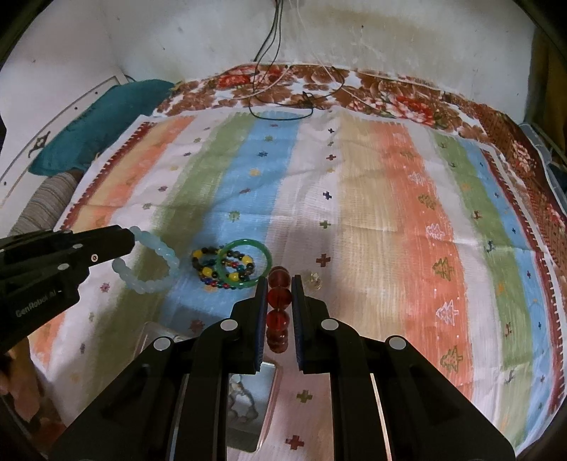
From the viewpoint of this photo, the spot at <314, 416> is 16.4 cm away.
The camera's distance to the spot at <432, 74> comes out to 53.9 cm.
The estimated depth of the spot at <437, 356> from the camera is 18.6 cm.
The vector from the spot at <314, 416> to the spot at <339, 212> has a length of 27.9 cm.
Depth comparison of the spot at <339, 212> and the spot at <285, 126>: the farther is the spot at <285, 126>.
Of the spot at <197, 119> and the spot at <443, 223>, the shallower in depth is the spot at <443, 223>.
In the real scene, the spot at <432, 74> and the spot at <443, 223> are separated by 73.4 cm, point to point.
